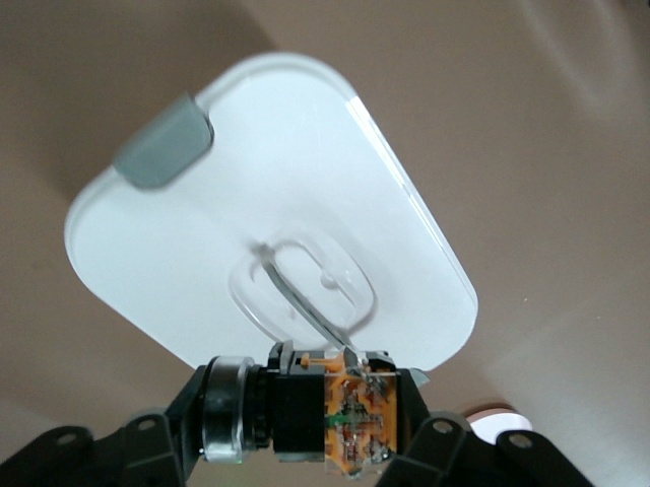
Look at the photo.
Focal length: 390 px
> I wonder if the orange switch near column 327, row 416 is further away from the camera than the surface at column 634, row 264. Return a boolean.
False
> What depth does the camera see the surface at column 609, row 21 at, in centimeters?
42.4 cm.
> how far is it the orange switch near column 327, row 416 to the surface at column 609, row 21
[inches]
20.5 in.
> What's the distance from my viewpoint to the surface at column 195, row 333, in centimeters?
31.4 cm.
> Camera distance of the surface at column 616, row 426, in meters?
0.809 m.
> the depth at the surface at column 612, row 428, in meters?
0.810 m.
